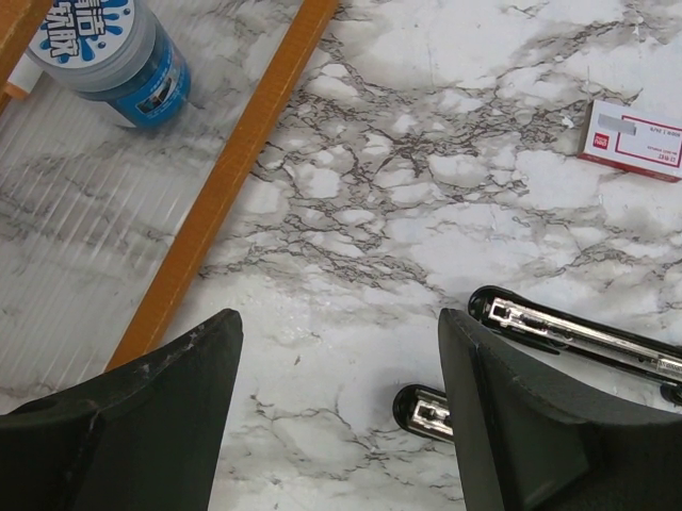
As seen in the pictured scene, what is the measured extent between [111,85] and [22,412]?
0.221 meters

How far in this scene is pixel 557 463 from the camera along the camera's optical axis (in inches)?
2.42

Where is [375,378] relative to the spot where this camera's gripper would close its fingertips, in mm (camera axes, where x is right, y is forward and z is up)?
(22, 141, -57)

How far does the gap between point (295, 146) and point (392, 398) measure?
0.178 meters

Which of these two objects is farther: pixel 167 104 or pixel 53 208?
pixel 53 208

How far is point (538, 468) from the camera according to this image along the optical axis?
0.223 ft

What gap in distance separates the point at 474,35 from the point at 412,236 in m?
0.151

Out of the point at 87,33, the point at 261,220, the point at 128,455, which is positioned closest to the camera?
the point at 128,455

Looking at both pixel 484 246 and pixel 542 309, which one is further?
pixel 484 246

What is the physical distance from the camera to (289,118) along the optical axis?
319 mm

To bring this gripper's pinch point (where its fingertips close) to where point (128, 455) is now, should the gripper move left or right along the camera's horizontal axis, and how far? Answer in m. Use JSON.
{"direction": "left", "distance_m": 0.035}

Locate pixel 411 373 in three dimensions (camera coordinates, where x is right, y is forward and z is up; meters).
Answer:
(0.045, 0.289, -0.074)

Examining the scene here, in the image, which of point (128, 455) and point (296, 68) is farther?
point (296, 68)

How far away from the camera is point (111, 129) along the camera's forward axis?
0.321 metres

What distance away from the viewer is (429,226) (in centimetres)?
30.2

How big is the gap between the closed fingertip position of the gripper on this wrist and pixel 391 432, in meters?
0.166

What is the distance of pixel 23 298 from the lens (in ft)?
1.013

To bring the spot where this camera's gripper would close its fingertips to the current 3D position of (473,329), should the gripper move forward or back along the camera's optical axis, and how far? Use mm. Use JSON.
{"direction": "back", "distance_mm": 29}

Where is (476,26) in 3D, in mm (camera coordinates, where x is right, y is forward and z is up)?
(96, 321, 162)

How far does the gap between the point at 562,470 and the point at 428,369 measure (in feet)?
0.767

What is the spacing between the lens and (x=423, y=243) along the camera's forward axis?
0.301 metres

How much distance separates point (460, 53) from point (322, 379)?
9.48 inches

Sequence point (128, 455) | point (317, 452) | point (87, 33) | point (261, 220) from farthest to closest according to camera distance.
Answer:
point (261, 220) > point (317, 452) > point (87, 33) > point (128, 455)

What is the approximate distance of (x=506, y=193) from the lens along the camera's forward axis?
0.302 meters

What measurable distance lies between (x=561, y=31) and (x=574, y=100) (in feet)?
0.172

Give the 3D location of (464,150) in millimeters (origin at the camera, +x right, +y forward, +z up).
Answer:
(83, 308, 71)

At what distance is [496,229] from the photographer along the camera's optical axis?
11.78 inches
